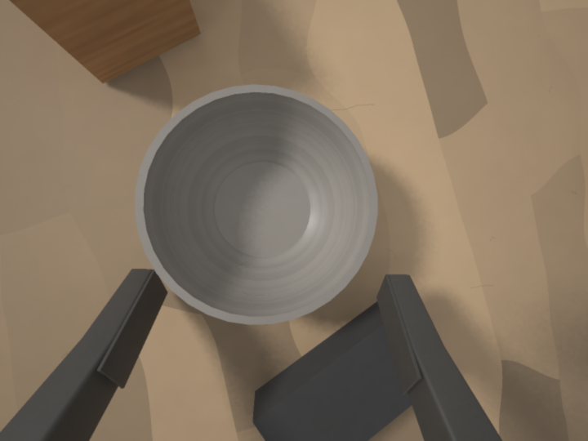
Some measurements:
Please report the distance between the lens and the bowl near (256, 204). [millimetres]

125 millimetres

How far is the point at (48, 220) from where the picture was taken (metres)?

0.118 metres

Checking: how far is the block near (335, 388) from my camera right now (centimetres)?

10.9 centimetres

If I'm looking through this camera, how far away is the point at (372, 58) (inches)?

5.5 inches

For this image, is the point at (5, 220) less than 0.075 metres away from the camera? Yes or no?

no

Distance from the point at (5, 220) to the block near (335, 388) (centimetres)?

16.8 centimetres

